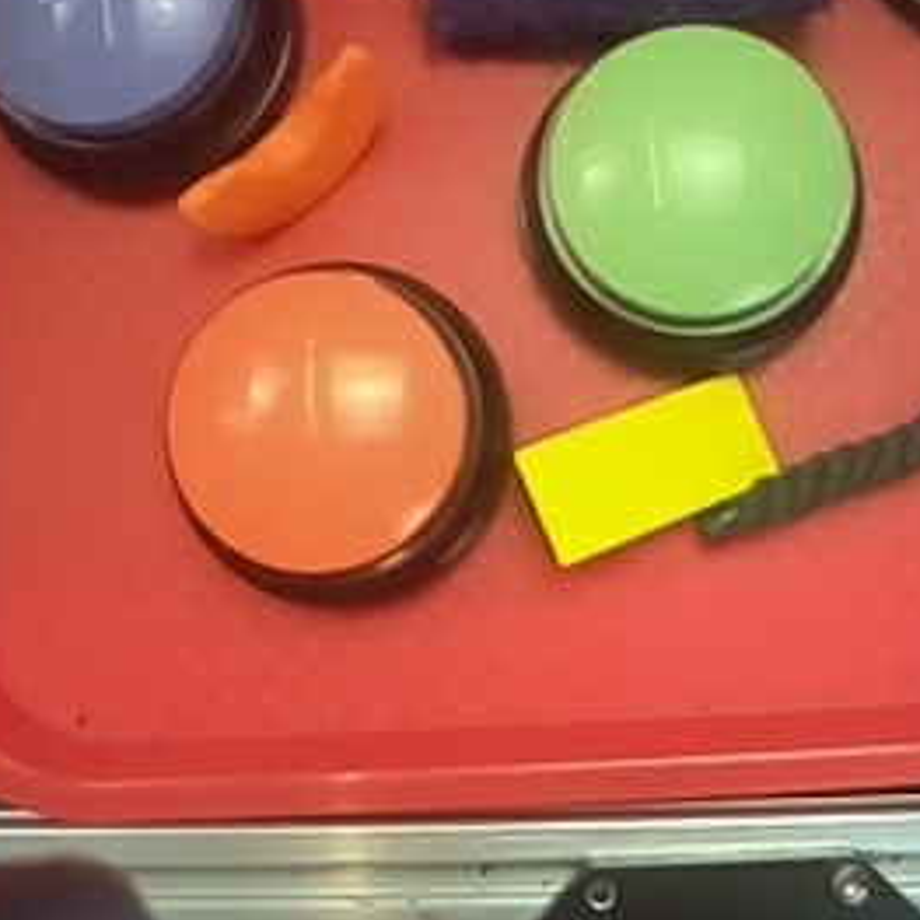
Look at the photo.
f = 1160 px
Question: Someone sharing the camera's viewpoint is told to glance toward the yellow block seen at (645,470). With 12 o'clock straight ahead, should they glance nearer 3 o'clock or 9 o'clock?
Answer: 3 o'clock

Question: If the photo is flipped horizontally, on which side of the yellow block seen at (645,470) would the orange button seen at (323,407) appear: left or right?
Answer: right

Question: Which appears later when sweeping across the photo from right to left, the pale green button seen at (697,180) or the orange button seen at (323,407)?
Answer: the orange button

